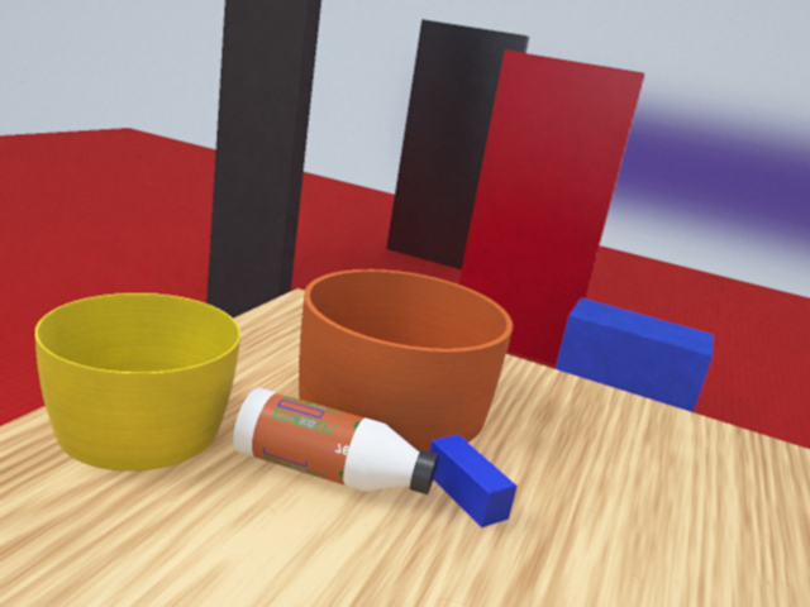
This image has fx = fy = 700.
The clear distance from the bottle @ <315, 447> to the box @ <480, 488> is 10 mm.
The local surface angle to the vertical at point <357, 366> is 1°.
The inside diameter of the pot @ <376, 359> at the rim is 176 mm.
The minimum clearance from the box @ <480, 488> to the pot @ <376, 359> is 18 mm.
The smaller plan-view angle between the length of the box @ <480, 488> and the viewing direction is 36°.
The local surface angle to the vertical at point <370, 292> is 1°.
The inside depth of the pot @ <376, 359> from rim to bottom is 92 mm.
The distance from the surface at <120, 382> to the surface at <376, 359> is 184 mm.
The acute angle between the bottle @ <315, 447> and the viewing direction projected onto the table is 77°.
